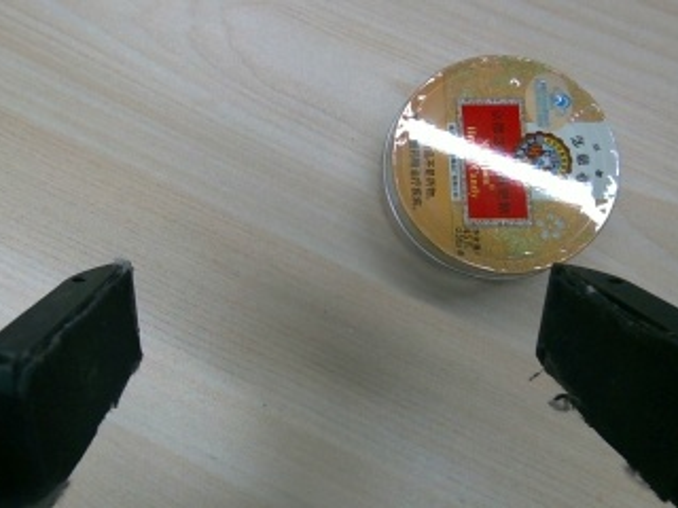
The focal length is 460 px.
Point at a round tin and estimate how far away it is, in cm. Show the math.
Location: (503, 159)
Endpoints: (384, 167), (617, 167)
Size in the image = 617 − 384 = 233 px
True size ≈ 7.0 cm
Distance = focal length × true size / size in the image = 460 × 7.0 / 233 = 13.8 cm
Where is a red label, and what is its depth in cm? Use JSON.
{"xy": [490, 121], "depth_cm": 14.0}
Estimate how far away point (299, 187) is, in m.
0.165
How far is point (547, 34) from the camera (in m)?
0.172
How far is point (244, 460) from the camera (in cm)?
15.3
